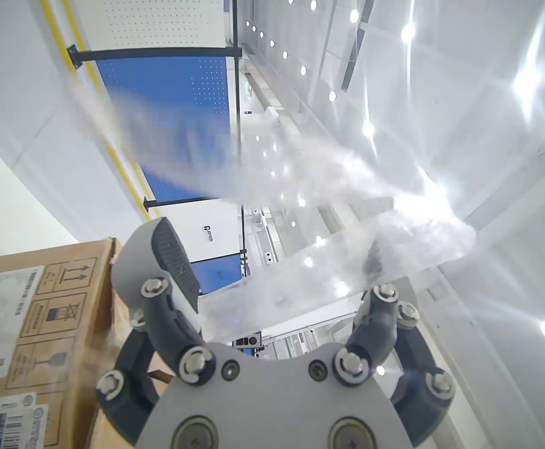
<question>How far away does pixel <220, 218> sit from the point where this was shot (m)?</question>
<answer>2.895 m</answer>
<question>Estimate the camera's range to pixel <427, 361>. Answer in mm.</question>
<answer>68 mm</answer>
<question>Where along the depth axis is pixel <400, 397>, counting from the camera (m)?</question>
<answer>0.065 m</answer>
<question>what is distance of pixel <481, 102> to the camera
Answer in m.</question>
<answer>2.678 m</answer>
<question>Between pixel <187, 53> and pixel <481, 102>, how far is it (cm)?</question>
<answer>387.4 cm</answer>
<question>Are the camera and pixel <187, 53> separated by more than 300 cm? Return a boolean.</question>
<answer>false</answer>
